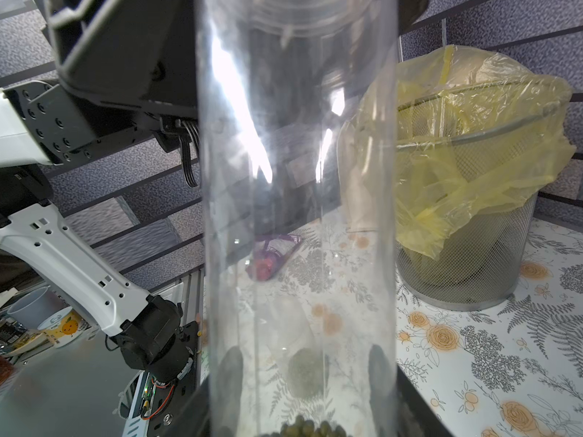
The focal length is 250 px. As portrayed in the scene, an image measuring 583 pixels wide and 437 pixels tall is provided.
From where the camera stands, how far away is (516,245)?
0.319 m

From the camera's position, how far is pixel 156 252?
69.7 centimetres

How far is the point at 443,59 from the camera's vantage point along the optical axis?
0.381 m

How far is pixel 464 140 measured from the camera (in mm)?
239

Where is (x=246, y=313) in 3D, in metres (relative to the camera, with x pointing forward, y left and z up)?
(0.061, 0.011, -0.022)

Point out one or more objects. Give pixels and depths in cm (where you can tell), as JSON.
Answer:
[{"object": "tall clear jar", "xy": [298, 190]}, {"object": "yellow bag", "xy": [476, 195], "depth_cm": 24.0}]

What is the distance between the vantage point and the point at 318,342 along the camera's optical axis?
2.36 inches

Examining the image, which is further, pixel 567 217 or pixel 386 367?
pixel 567 217

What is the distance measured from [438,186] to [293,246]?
10.17 inches

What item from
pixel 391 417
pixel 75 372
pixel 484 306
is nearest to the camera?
pixel 391 417

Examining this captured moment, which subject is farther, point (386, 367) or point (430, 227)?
point (430, 227)

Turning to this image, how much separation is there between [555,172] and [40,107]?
47.3 cm

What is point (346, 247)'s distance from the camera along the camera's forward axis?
0.062 m

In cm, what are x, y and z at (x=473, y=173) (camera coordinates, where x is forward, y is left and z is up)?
(24.9, -19.2, 4.4)

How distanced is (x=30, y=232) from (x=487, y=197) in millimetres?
529

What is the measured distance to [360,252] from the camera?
0.063 metres

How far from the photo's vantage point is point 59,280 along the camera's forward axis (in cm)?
33.7

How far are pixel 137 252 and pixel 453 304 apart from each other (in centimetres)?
74.0
